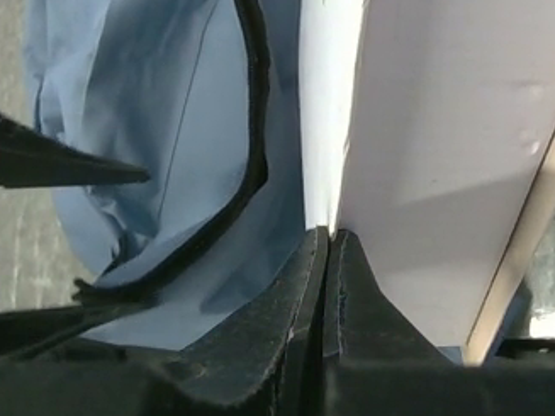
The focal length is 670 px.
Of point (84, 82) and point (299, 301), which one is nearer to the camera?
point (299, 301)

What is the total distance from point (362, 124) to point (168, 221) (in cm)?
38.1

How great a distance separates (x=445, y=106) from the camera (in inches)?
4.33

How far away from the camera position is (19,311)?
298 mm

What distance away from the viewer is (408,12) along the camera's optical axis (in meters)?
0.096

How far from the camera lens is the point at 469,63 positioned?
103 mm

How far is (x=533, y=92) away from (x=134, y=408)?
0.307ft

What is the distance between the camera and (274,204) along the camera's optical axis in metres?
0.365

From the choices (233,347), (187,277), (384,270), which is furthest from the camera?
(187,277)

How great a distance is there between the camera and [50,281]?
713mm

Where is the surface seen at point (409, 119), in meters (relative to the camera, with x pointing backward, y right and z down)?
(-0.112, 0.023, -0.015)

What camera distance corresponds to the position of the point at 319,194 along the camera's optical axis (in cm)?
16.4

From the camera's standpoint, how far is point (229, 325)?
9.4 cm

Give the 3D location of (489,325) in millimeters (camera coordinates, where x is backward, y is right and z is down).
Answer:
(-166, 54, 30)

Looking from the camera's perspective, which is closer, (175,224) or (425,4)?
(425,4)

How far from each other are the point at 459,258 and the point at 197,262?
0.227 metres

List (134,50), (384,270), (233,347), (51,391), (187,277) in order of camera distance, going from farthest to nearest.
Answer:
(134,50) > (187,277) > (384,270) > (233,347) > (51,391)

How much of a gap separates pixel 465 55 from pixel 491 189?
34 mm

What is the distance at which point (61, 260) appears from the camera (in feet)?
2.274

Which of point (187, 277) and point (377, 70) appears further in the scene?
point (187, 277)

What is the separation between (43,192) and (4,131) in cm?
43.5

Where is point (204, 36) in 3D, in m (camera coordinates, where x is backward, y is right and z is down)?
(-0.435, -0.047, -0.112)
